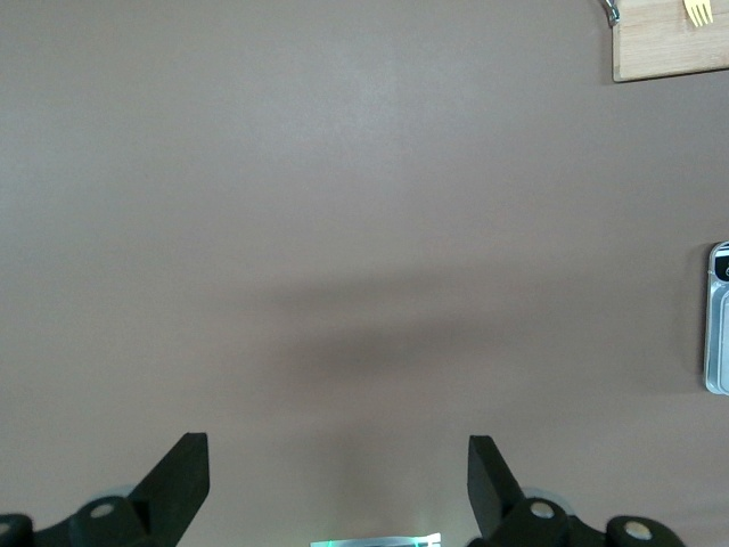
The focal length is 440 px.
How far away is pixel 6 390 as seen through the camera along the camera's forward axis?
60.7cm

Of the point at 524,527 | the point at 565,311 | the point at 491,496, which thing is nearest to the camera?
the point at 524,527

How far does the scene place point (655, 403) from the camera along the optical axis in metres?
0.59

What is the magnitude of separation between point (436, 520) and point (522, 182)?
0.49m

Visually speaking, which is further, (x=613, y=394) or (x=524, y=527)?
(x=613, y=394)

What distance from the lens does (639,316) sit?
1.869ft

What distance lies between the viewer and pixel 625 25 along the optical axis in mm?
492

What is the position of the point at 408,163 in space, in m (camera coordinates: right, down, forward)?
(0.049, -0.139, 0.533)

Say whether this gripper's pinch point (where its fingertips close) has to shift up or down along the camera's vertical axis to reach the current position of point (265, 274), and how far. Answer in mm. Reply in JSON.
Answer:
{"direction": "up", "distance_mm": 68}

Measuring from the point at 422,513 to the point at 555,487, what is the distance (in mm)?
194

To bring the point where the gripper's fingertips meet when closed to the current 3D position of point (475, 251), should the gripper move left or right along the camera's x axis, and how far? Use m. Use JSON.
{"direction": "right", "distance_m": 0.145}

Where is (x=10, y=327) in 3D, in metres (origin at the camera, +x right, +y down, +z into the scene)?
(-0.479, 0.066, 0.587)

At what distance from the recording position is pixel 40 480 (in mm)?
637

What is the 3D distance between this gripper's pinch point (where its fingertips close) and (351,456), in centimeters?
49.4

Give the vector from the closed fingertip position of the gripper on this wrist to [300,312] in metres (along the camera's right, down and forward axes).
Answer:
(-0.078, -0.018, 0.412)

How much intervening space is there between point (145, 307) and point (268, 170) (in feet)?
0.80

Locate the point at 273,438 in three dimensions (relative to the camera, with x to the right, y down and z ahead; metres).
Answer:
(-0.132, 0.223, 0.616)

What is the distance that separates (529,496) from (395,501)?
0.629ft

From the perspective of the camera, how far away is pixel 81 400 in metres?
0.61

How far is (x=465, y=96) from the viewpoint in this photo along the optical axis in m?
0.52

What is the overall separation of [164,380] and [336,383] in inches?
9.27

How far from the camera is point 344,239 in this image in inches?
21.82

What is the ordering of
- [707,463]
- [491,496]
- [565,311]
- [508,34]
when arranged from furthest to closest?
[707,463], [565,311], [508,34], [491,496]

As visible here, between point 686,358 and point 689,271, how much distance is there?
0.12 meters

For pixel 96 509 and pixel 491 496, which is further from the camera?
pixel 491 496

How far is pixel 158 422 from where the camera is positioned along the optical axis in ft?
2.02
